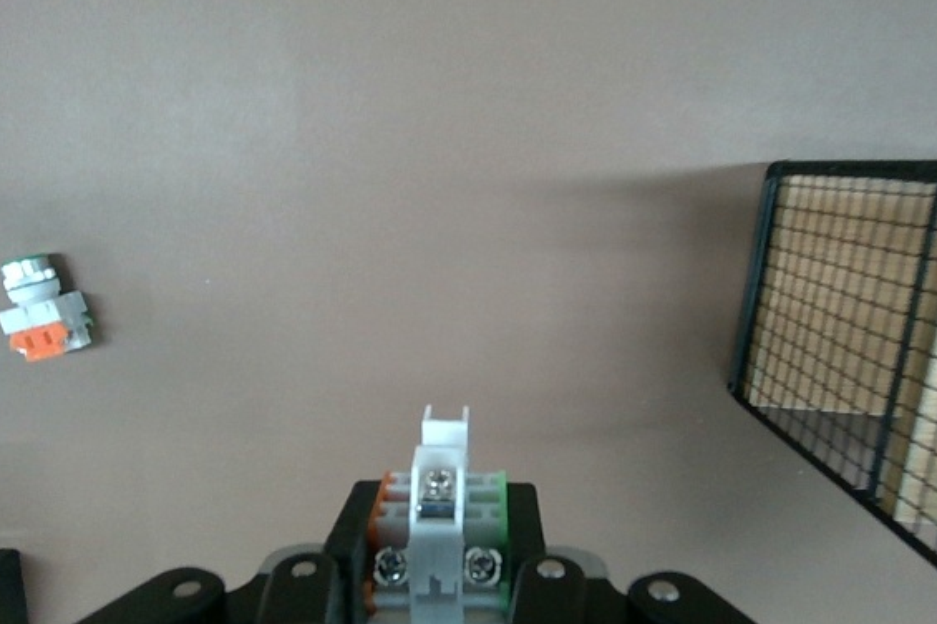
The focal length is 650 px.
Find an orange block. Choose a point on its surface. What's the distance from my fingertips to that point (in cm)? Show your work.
Where the fingertips would meet: at (442, 542), depth ~ 16.4 cm
Orange block: at (40, 342), depth ~ 39.5 cm
Ahead = object depth - fingertip depth = 39.5 - 16.4 = 23.1 cm
Right of the fingertips ~ -26.4 cm
Down from the fingertips ~ -3.5 cm
Total distance = sqrt(ahead**2 + right**2 + down**2) = sqrt(23.1**2 + (-26.4)**2 + (-3.5)**2) = 35.3 cm
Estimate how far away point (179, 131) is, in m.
0.396
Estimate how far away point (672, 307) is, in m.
0.426
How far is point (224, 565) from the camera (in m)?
0.461
